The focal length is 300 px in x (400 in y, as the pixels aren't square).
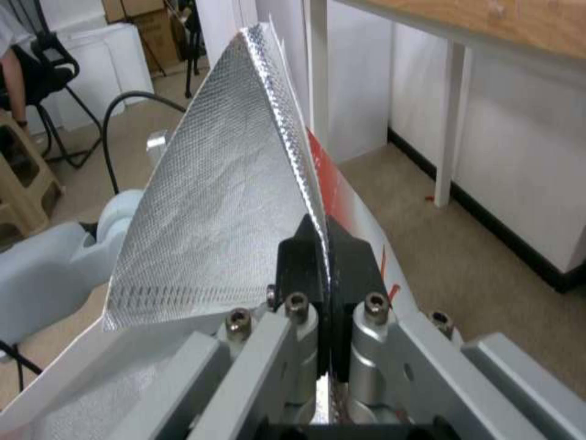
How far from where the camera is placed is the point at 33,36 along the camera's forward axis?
1.677m

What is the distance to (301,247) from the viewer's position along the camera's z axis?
0.380ft

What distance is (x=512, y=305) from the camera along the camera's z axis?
2.881 ft

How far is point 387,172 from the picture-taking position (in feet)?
4.629

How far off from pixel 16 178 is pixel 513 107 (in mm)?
1993

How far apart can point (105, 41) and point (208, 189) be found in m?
2.790

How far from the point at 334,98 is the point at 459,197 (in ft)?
2.033

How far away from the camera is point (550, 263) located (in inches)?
35.07

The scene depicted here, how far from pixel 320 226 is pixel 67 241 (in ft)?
1.118

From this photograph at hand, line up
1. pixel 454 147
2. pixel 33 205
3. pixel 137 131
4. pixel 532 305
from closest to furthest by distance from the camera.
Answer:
pixel 532 305 → pixel 454 147 → pixel 33 205 → pixel 137 131

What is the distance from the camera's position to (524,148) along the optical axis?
88.5 cm

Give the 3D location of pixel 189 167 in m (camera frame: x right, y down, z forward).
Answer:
(-0.055, -0.021, 0.158)

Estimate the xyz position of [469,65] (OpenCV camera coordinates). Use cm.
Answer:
(59.5, -39.4, 100.2)

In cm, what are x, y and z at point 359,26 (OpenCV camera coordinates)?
(27.8, -61.8, 126.1)

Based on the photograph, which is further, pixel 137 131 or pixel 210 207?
pixel 137 131

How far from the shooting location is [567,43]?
0.160m

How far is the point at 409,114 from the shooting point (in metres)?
1.380

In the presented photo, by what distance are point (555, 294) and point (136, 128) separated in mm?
2468

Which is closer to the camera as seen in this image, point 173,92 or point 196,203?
point 196,203

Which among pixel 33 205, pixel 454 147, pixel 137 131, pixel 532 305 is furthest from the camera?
pixel 137 131

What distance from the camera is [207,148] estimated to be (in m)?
0.157

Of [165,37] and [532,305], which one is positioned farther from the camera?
[165,37]

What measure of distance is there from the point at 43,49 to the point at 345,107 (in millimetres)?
1825
